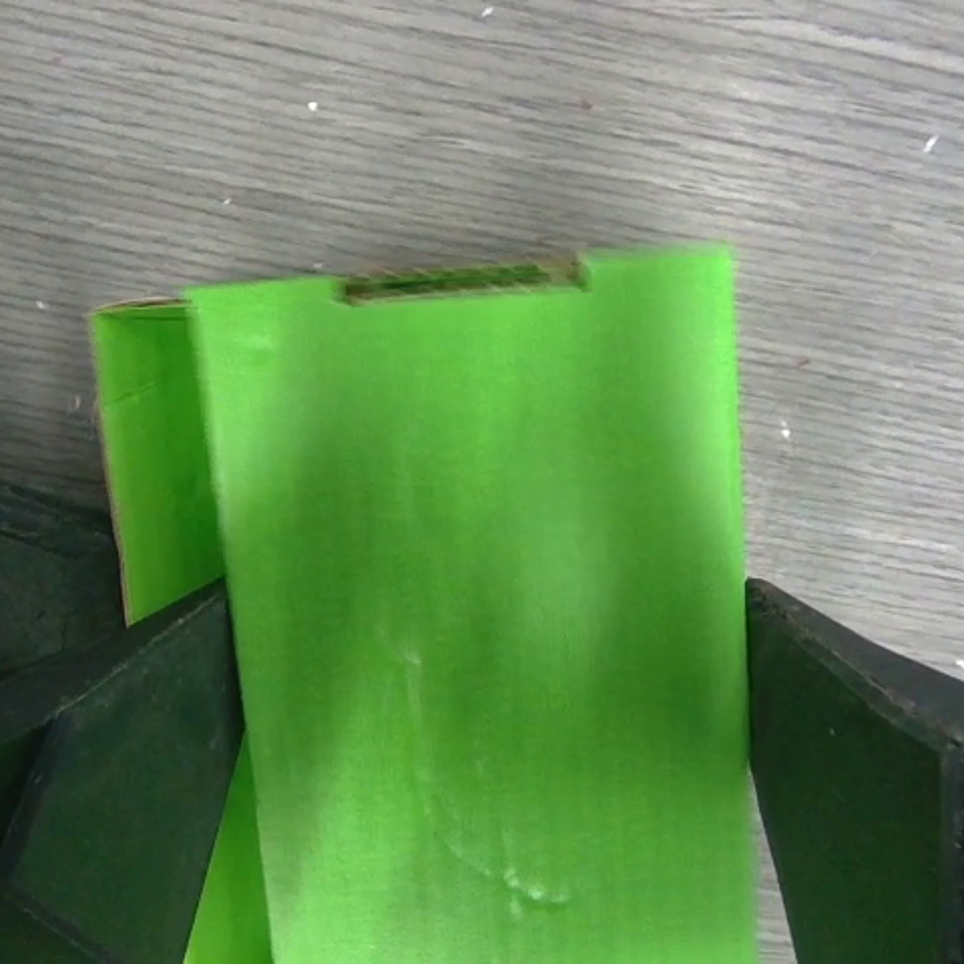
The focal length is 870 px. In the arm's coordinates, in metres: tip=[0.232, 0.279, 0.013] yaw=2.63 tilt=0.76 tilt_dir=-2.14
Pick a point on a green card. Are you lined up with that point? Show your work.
Green card: at (474, 440)
Where the gripper would land, going straight down: (486, 598)
Error right in the image: about -0.002 m
Error up in the image: about 0.028 m
Image right, in the arm's axes = (cos(yaw), sin(yaw)) = (cos(2.63), sin(2.63)) = (-0.872, 0.490)
Image up, in the arm's axes = (-sin(yaw), cos(yaw)) = (-0.490, -0.872)
Move = error right * image right + error up * image up = -0.002 * (-0.872, 0.490) + 0.028 * (-0.490, -0.872) = (-0.012, -0.025) m
Goal = tip + move = (0.232, 0.279) + (-0.012, -0.025) = (0.220, 0.254) m
Length of the move = sqrt((-0.012)^2 + (-0.025)^2) = 0.028 m
Lined up (within 0.02 m)? 0.028 >= 0.02, so no
